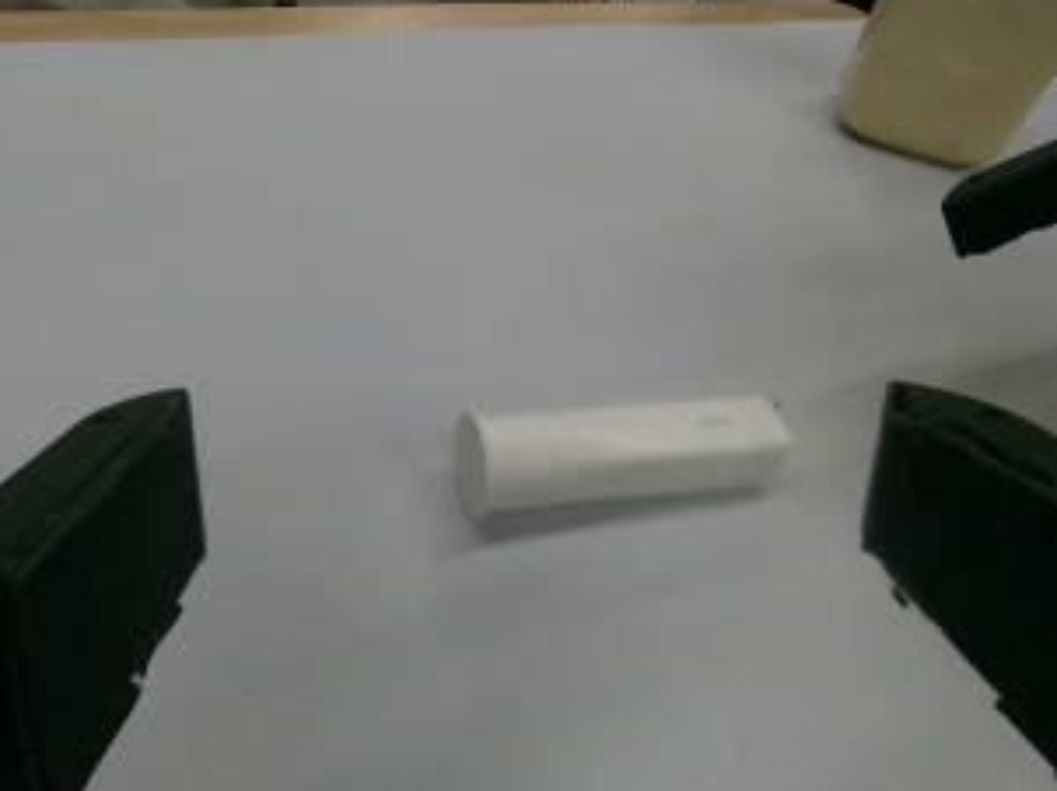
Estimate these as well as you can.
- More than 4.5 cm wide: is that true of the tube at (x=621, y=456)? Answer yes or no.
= No.
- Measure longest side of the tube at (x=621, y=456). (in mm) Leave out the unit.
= 92
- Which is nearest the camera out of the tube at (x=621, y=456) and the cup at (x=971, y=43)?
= tube
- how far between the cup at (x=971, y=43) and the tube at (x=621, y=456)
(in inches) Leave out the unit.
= 12.1
